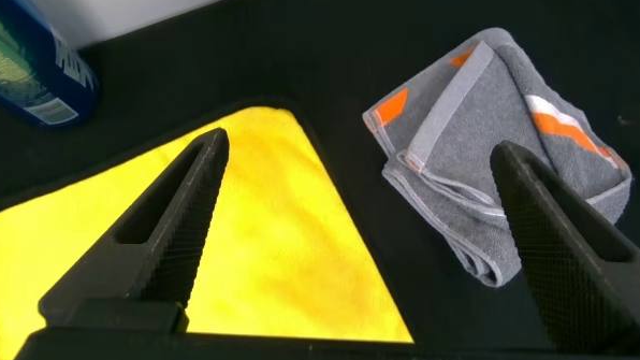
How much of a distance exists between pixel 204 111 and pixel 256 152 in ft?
0.197

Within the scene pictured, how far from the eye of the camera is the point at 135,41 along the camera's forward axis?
317mm

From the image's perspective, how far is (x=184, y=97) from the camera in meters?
0.308

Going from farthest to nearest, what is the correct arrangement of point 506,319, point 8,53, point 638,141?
point 638,141
point 506,319
point 8,53

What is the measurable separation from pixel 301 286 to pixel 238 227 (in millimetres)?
69

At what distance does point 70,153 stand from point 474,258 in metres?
0.350

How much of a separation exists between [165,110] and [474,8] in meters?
0.345

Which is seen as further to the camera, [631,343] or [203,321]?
[203,321]

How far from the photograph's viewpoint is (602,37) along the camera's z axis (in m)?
0.411

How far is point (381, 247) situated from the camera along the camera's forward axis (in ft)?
0.999

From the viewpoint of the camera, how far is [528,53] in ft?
1.254

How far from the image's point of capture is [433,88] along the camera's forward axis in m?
0.343

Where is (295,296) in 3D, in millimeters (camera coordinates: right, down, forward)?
(-19, 93, 277)

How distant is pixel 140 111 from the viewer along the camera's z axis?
299 mm

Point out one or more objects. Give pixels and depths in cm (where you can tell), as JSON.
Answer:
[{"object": "yellow towel", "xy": [201, 270]}, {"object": "blue container", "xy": [35, 63], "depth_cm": 22.3}, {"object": "grey towel", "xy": [482, 116], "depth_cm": 34.1}]

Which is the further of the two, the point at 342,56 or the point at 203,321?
the point at 342,56

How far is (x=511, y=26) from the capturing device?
389 mm

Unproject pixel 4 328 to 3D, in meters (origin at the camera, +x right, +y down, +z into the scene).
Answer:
(-0.221, 0.104, 0.243)
